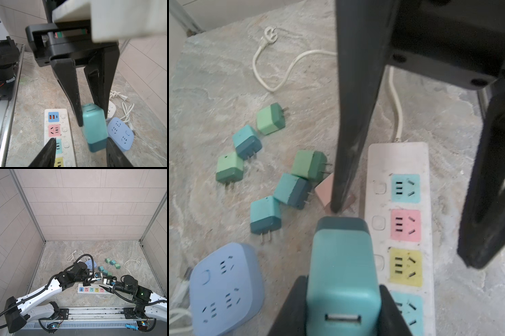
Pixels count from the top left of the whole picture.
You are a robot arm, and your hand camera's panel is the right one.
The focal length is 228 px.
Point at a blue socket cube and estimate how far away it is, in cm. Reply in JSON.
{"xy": [226, 289], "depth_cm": 30.9}
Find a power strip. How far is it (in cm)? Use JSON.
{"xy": [379, 159], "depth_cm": 31.0}
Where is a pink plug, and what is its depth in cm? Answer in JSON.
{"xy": [323, 189], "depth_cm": 32.5}
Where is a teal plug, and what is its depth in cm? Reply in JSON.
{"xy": [342, 255], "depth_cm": 8.8}
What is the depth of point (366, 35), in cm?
6.3
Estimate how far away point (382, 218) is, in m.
0.279
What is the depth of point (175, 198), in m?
0.448
